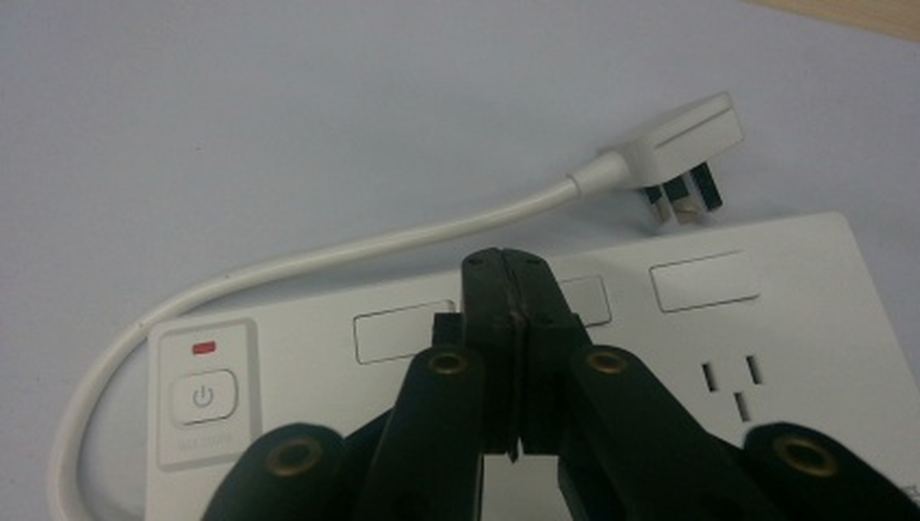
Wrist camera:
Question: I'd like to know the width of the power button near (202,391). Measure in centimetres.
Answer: ~1.8 centimetres

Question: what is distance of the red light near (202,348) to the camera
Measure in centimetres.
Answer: ~13.5 centimetres

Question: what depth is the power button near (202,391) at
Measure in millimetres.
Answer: ~131 millimetres

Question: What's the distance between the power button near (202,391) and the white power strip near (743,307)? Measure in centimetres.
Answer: ~15.4 centimetres

